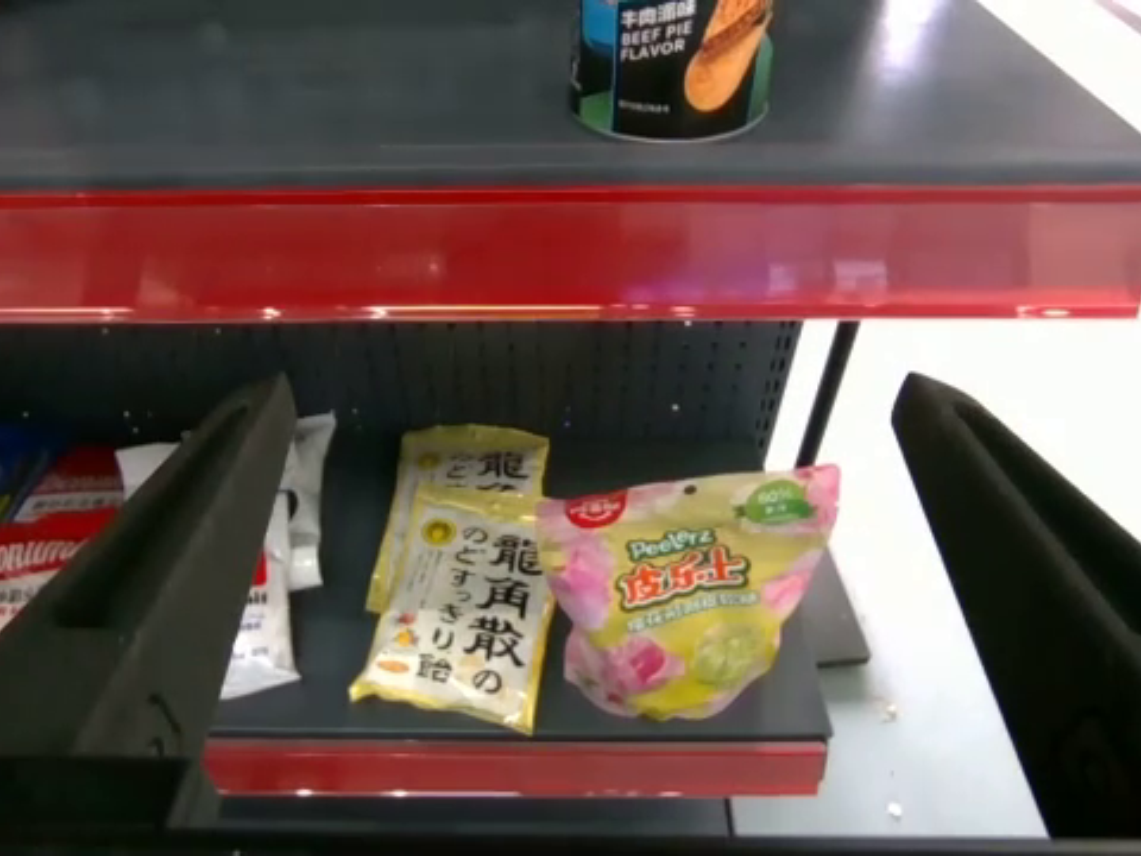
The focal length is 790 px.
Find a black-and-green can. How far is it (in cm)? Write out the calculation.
Pixel: (676, 58)
Edges: (571, 70), (768, 70)
Size in the image = 768 - 571 = 197 px
Physical size ~ 6.0 cm
Depth = focal length * physical size / size in the image = 790 * 6.0 / 197 = 24.1 cm
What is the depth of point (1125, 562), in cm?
8.7
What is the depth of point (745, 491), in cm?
44.5
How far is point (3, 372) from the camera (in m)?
0.73
